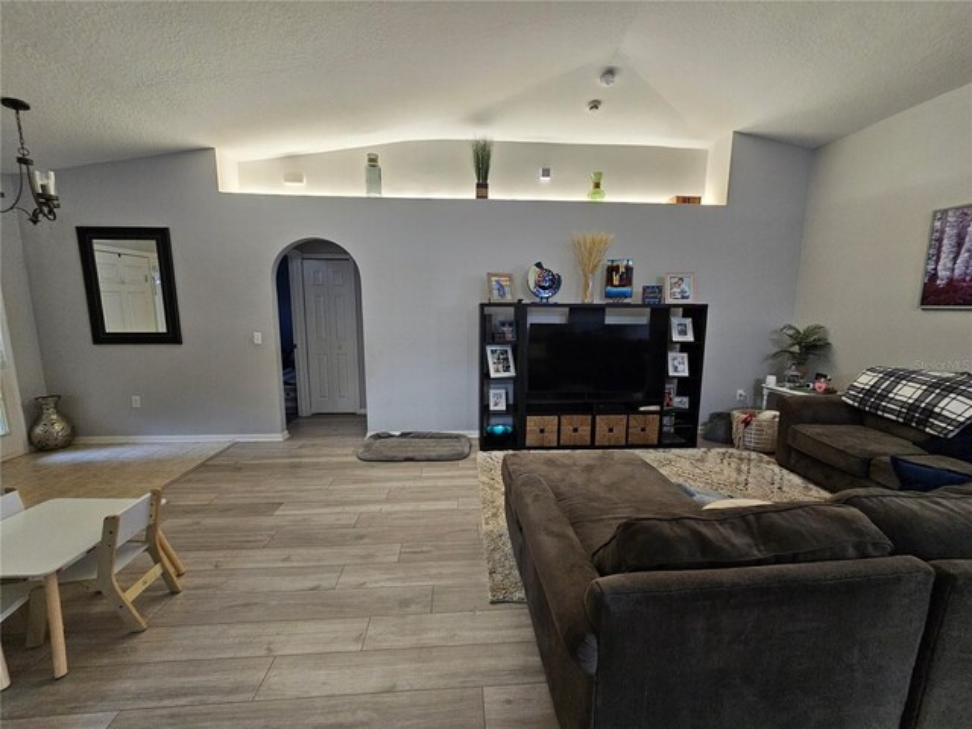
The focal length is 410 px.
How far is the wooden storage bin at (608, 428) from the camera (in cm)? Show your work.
Edge pixels: (594, 430), (626, 430)
Actual span ≈ 31.7 cm
Span in the image = 626 - 594 = 32 px
Distance = focal length · actual span / span in the image = 410 · 31.7 / 32 = 406.2 cm
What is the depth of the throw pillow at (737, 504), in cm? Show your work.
Edge pixels: (702, 507), (772, 502)
Actual span ≈ 25.7 cm
Span in the image = √((772 - 702)² + (507 - 502)²) = 70 px
Distance = focal length · actual span / span in the image = 410 · 25.7 / 70 = 150.5 cm
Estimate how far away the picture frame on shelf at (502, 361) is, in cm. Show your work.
Edge pixels: (500, 344), (500, 378)
Actual span ≈ 33.4 cm
Span in the image = 378 - 344 = 34 px
Distance = focal length · actual span / span in the image = 410 · 33.4 / 34 = 402.8 cm
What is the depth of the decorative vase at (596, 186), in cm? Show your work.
Edge pixels: (597, 171), (596, 201)
Actual span ≈ 30.3 cm
Span in the image = √((597 - 596)² + (201 - 171)²) = 30 px
Distance = focal length · actual span / span in the image = 410 · 30.3 / 30 = 414.1 cm
